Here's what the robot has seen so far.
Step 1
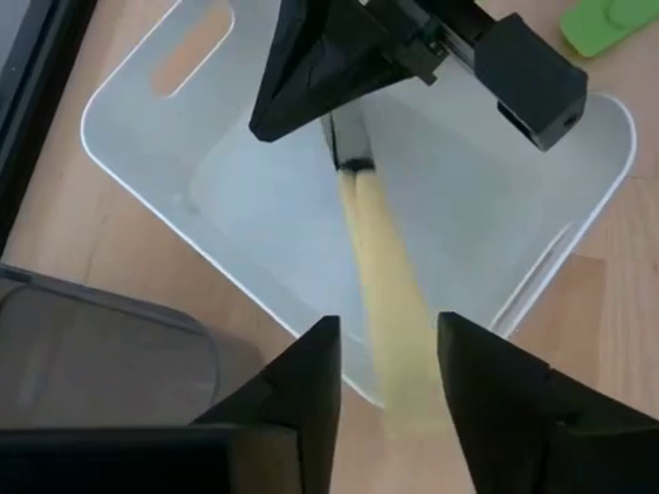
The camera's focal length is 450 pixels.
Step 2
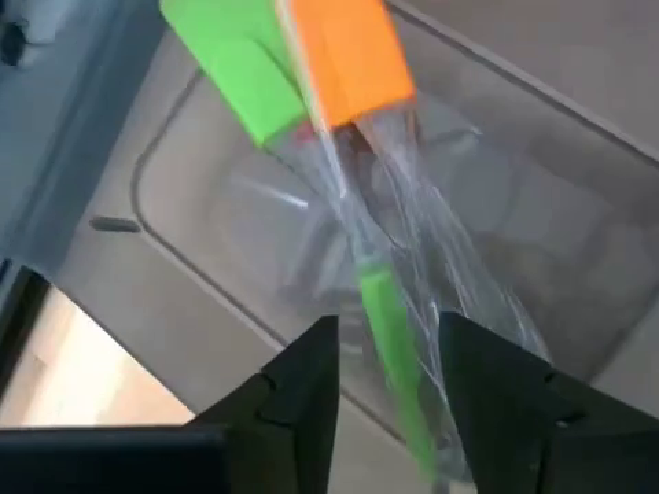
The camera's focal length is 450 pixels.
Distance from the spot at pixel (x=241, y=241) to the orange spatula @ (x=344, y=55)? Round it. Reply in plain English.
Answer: Straight line: 8 cm.
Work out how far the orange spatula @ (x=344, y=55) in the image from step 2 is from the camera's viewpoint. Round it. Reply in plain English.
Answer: About 14 cm from the camera.
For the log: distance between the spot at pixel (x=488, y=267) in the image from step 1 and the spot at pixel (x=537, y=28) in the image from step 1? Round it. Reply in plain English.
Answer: roughly 14 cm
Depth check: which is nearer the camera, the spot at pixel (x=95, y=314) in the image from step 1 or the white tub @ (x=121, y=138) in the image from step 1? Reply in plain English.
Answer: Looks like the white tub @ (x=121, y=138) in the image from step 1.
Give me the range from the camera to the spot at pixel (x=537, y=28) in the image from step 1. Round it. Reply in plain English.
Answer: That's 25 cm.
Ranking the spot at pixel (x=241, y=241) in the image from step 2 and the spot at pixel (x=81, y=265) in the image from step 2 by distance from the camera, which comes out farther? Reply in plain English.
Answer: That's the spot at pixel (x=81, y=265) in the image from step 2.
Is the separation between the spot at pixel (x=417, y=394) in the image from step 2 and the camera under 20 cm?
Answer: yes
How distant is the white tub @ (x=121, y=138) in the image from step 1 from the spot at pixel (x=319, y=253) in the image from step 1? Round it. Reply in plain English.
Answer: Roughly 11 cm.
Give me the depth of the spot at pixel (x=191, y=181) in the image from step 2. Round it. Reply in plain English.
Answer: Close to 20 cm.
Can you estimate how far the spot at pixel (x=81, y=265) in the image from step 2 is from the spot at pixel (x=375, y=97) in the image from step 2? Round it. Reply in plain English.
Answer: ~17 cm
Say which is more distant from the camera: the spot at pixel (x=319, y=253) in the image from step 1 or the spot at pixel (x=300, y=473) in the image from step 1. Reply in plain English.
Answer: The spot at pixel (x=319, y=253) in the image from step 1 is deeper.
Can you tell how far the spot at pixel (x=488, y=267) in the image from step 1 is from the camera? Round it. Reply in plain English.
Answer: Roughly 22 cm from the viewpoint.
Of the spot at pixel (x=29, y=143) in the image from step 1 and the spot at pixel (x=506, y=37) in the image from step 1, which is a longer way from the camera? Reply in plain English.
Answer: The spot at pixel (x=29, y=143) in the image from step 1, it's more distant.
